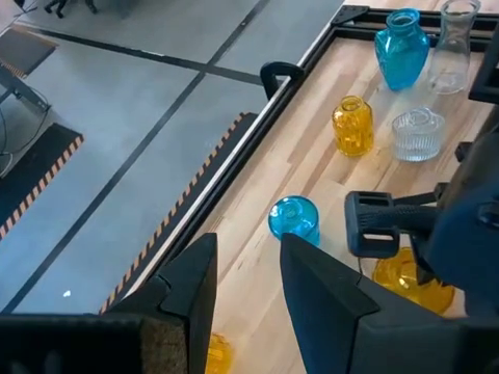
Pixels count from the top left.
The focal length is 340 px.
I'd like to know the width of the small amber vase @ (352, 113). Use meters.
About 0.059 meters.
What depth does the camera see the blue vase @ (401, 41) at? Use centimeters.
About 53.3 centimeters.
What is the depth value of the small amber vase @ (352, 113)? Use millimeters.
About 508 millimeters.
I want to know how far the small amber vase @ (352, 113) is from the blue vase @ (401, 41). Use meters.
About 0.154 meters.
